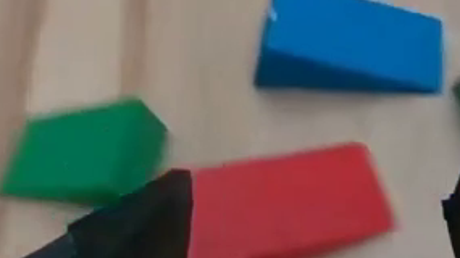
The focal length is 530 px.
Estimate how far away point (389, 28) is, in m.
0.174
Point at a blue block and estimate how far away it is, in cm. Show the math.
Position in the image: (344, 42)
Endpoints: (263, 30), (441, 66)
Size in pixels = √((441 - 263)² + (66 - 30)²) = 182 px
True size ≈ 5.9 cm
Distance = focal length × true size / size in pixels = 530 × 5.9 / 182 = 17.2 cm
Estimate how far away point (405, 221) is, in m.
0.154
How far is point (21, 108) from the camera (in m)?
0.203
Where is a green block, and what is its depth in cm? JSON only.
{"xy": [89, 150], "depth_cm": 16.7}
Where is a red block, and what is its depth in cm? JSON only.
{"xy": [286, 207], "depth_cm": 14.7}
